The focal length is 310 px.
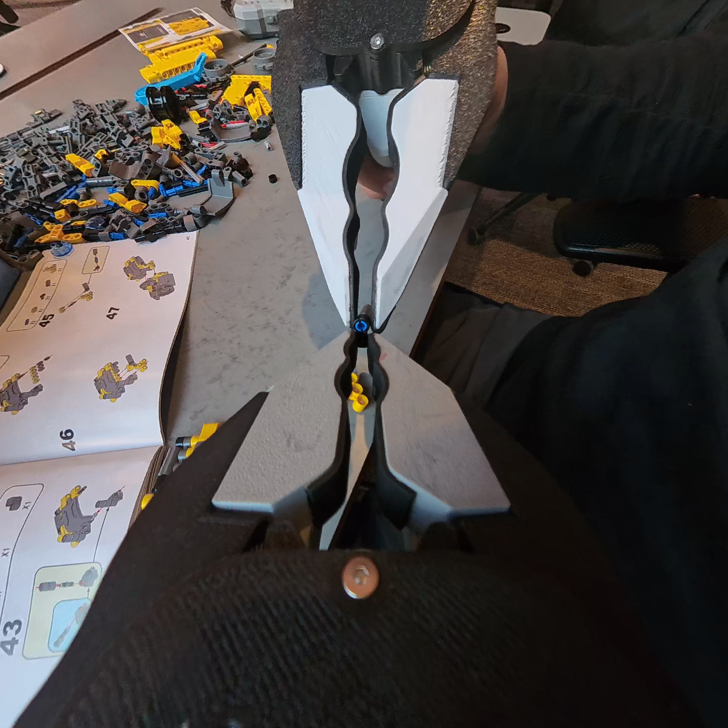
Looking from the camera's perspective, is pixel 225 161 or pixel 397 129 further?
pixel 225 161

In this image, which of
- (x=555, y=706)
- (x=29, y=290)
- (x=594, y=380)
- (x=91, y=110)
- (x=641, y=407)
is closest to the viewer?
(x=555, y=706)

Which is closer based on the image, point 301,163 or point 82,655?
point 82,655

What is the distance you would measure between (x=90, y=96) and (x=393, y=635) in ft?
1.963

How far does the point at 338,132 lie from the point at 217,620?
0.160 meters

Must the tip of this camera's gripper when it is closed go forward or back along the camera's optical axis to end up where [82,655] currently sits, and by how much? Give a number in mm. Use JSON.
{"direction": "back", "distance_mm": 107}

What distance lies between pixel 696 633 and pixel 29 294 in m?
0.414

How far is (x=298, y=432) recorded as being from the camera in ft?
0.267

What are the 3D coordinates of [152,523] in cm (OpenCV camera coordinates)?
(-4.2, 3.2, 6.1)

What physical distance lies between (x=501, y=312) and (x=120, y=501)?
0.346 m

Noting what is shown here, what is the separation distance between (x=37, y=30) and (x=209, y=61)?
1.191ft

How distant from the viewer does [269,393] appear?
95 millimetres

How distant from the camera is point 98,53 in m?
0.427

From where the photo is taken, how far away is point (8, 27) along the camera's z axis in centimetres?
167.7

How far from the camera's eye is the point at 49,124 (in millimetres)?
344

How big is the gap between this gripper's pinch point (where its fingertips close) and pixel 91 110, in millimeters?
452

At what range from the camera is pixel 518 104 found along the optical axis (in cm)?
20.9

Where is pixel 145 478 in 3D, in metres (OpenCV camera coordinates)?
(-0.115, 0.060, 0.161)

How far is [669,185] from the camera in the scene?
245 millimetres

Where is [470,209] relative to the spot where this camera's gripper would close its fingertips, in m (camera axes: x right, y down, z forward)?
(0.092, -0.119, 0.112)

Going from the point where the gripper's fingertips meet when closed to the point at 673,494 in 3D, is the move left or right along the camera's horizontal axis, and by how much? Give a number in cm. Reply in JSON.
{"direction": "right", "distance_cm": 12.3}

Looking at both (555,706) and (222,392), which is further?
(222,392)

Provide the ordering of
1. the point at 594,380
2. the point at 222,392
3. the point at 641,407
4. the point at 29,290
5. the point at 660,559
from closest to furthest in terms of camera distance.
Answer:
the point at 660,559
the point at 641,407
the point at 594,380
the point at 222,392
the point at 29,290

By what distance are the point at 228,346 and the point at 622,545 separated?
23.4 cm

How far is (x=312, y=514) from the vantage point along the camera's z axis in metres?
0.070

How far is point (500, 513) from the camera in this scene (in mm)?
63

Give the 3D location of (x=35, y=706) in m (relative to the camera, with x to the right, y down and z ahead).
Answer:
(-0.044, 0.046, 0.041)
